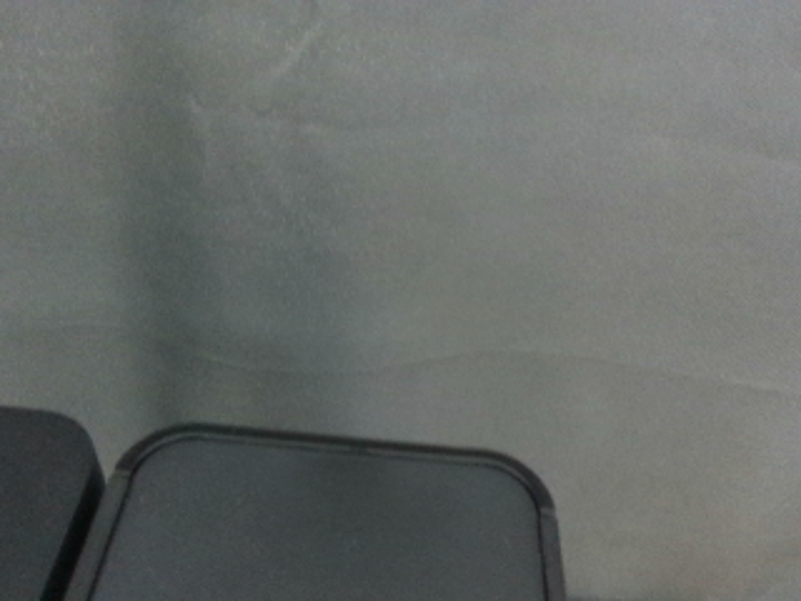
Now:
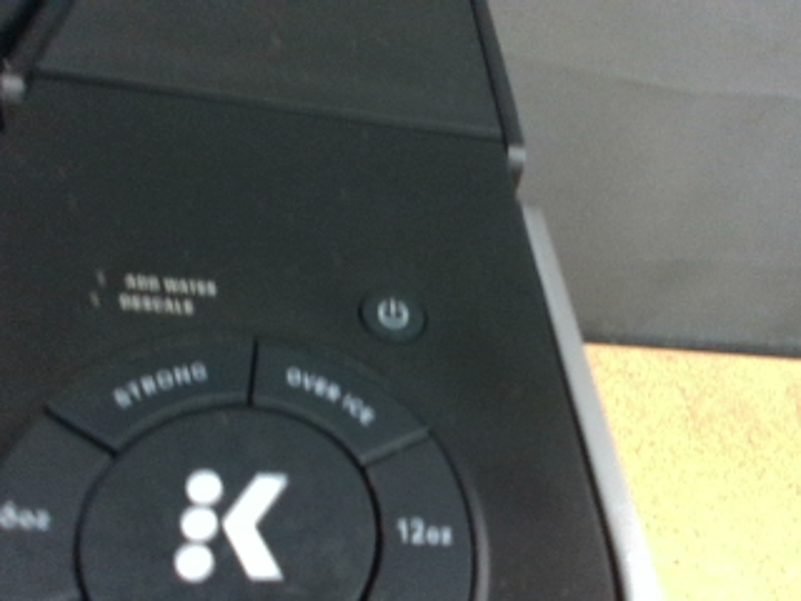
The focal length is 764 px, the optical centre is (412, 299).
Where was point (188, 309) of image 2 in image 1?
out of view
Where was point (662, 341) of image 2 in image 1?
out of view
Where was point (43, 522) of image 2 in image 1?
out of view
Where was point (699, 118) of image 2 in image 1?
out of view
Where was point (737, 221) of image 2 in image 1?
out of view
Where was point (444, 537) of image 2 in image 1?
out of view
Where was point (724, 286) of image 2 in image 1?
out of view
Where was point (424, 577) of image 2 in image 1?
out of view
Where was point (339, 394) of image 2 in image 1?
out of view
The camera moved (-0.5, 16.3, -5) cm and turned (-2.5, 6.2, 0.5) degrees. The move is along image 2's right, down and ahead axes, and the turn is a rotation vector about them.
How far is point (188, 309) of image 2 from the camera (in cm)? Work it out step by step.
Match in image 1: out of view, so can't triangulate
Depth by eye: about 13.0 cm
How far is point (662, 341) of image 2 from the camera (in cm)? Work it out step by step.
Match in image 1: out of view, so can't triangulate
Depth by eye: about 63.2 cm
